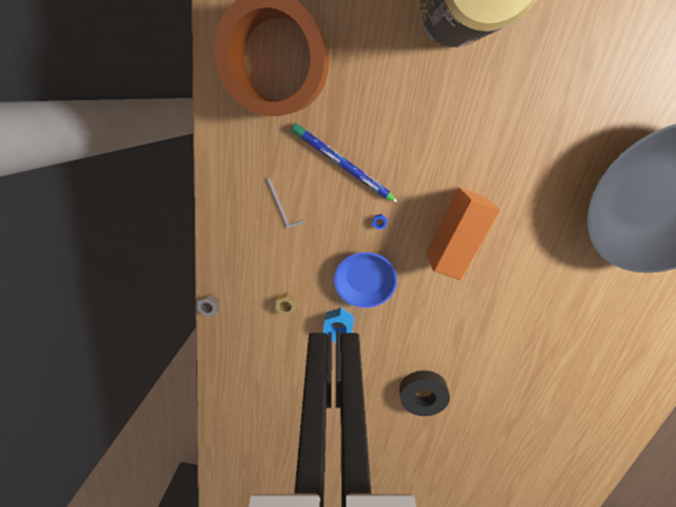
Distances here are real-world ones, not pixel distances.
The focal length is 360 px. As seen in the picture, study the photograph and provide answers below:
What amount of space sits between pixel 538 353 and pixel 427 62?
40.4cm

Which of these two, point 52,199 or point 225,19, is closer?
point 225,19

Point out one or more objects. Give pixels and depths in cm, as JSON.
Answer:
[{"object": "bowl", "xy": [365, 280], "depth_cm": 46.3}, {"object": "block", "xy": [462, 233], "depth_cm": 37.9}, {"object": "pen", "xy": [341, 162], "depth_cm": 39.7}, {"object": "nut", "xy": [379, 226], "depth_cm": 42.9}, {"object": "hex key", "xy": [280, 207], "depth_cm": 43.1}]

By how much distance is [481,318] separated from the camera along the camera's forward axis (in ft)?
1.572

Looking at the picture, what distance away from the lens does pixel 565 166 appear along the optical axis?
0.394m

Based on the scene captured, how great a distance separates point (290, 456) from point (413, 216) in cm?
47.0

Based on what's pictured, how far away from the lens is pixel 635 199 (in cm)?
39.9

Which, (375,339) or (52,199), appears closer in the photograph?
(375,339)

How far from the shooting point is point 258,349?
52.5 centimetres

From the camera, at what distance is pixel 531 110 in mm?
373

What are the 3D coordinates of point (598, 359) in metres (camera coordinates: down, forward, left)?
(0.147, 0.493, -0.359)

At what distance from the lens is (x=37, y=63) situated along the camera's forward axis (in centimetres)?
56.4

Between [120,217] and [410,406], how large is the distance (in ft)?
2.491

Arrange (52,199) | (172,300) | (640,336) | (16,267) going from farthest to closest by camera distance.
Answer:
1. (172,300)
2. (52,199)
3. (16,267)
4. (640,336)

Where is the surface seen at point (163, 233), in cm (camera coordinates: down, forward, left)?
(-5.8, 105.5, 51.6)

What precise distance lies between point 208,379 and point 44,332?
1.212 feet

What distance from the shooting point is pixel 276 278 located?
1.558 ft

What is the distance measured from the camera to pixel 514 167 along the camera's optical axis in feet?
1.304
